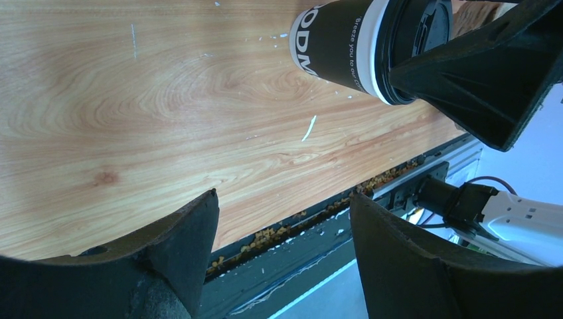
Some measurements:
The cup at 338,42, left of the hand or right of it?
right
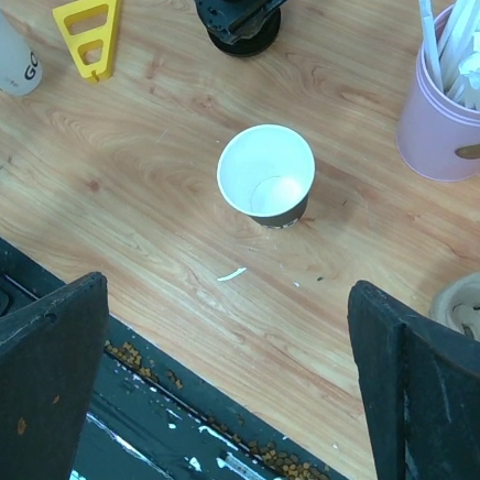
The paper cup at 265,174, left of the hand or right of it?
right
